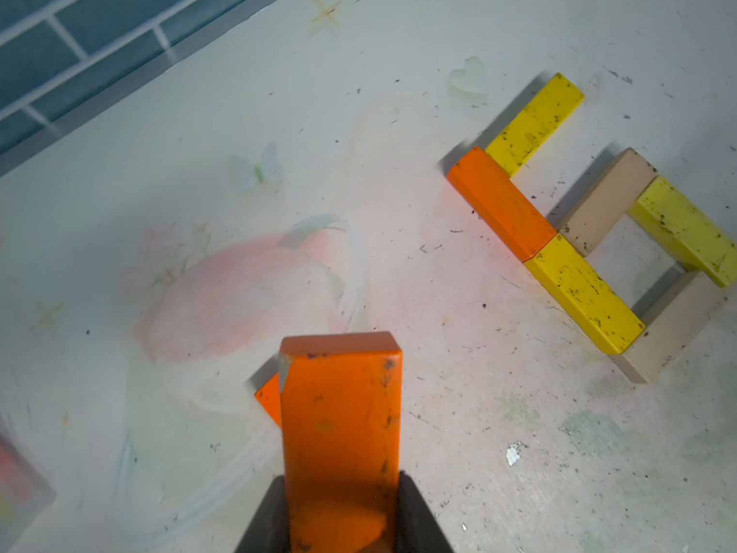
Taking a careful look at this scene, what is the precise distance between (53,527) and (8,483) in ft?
0.139

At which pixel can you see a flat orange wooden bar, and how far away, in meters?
(341, 412), 0.074 meters

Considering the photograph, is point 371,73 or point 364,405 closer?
point 364,405

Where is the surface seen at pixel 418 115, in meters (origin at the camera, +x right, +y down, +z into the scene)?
(0.040, -0.124, 0.282)

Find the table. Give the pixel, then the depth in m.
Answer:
(467, 463), 0.241 m

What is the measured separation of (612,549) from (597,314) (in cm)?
15.9

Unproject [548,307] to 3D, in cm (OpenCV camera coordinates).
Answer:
(13.8, 2.3, 26.5)

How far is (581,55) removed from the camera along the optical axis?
304mm

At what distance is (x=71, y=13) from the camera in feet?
0.728

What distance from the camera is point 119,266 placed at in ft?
0.788

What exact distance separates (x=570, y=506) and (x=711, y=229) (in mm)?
223

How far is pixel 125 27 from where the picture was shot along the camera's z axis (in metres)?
0.249

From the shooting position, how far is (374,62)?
286 millimetres

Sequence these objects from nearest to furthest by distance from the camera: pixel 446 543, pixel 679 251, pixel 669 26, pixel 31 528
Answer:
pixel 446 543 → pixel 31 528 → pixel 679 251 → pixel 669 26

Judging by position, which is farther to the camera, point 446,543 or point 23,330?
point 23,330

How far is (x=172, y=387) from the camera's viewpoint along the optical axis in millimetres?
230

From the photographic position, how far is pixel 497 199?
258 mm

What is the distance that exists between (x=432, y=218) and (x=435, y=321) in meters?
0.077

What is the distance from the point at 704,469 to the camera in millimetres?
257
